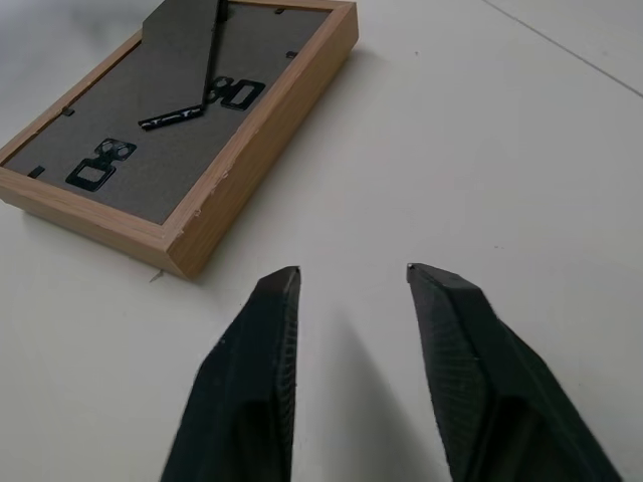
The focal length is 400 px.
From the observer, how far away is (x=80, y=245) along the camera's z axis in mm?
163

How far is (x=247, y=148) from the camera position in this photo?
14.8 centimetres

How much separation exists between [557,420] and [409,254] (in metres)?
0.080

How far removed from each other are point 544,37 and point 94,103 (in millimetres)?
216

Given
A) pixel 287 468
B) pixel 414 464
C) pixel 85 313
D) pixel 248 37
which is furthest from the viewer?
pixel 248 37

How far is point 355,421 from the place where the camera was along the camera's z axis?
0.106 meters

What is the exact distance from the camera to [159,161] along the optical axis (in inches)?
5.97

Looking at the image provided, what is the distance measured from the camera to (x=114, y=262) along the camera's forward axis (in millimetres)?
155

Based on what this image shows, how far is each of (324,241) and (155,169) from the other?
7.0 centimetres

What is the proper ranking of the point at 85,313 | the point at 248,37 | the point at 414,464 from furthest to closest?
the point at 248,37 > the point at 85,313 > the point at 414,464

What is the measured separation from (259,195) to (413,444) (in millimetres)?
105

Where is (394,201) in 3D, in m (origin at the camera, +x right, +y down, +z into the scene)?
(0.029, -0.015, 0.149)

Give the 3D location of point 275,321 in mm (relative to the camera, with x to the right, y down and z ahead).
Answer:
(-7, 14, 69)

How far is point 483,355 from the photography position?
61mm

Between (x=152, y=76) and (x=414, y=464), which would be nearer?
(x=414, y=464)

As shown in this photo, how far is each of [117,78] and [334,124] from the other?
109 millimetres

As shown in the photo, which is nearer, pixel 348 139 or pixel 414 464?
pixel 414 464

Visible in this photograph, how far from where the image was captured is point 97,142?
0.545ft

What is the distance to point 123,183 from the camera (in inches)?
5.84

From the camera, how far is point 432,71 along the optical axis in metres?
0.187

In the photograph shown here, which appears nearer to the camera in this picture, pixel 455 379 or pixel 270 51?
pixel 455 379

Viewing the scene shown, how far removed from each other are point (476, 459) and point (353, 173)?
115mm

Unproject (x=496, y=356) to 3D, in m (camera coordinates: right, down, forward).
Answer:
(0.028, 0.018, 0.061)
